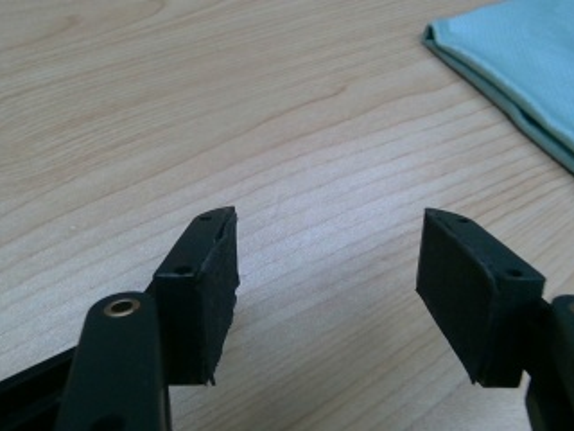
> How far into the scene is the spot at [278, 381], counting from the camera?
10.7 centimeters
> How far into the scene is the spot at [72, 65], counting from the camera?
16.7 centimeters
> How far into the scene is the spot at [429, 399], counting from the camera?
10.7 centimeters
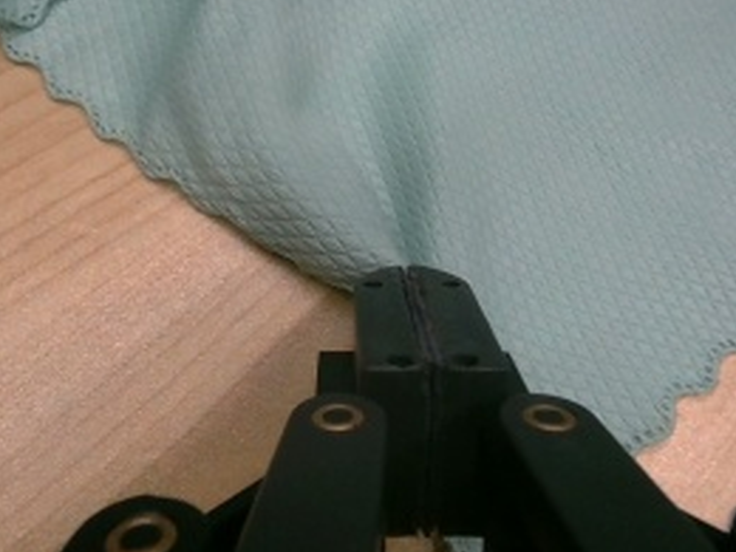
> How far into the scene is the cloth at [536, 125], counting from the camera?
13.7 centimeters
> How far into the scene is the spot at [527, 448], counting from the camera?
6.3 centimeters
> How far into the scene is the spot at [573, 448], counting from the camera?
6.4 centimeters
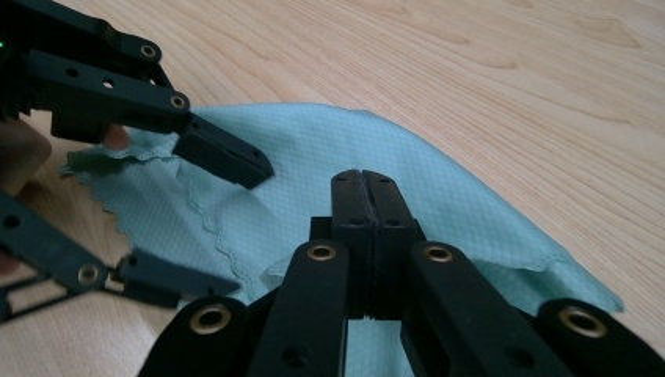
> How far into the scene is the spot at [90, 139], counting from the camera?
15.1 centimeters
> How far into the scene is the cloth at [471, 219], counting from the camera?
12.2 centimeters
> How far into the scene is the spot at [505, 129], counting from the camera?
18.2 centimeters
